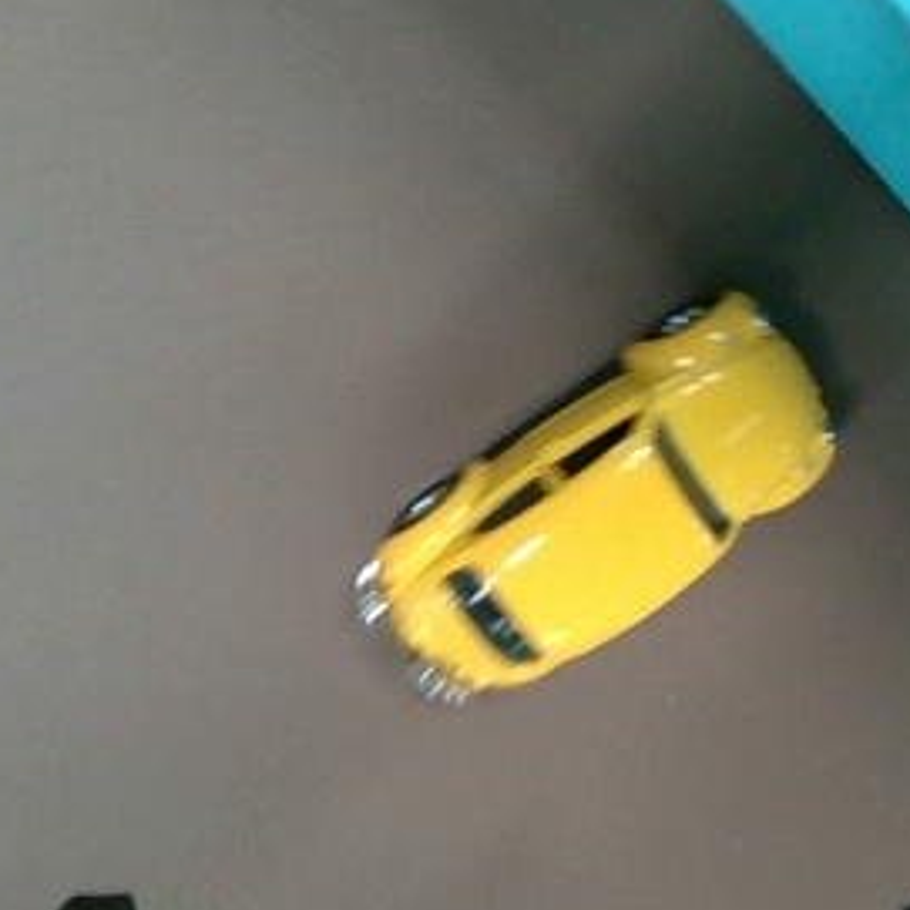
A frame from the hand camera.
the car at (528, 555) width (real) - 2.0 inches.
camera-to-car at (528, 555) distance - 10.7 inches.
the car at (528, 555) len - 4.2 inches.
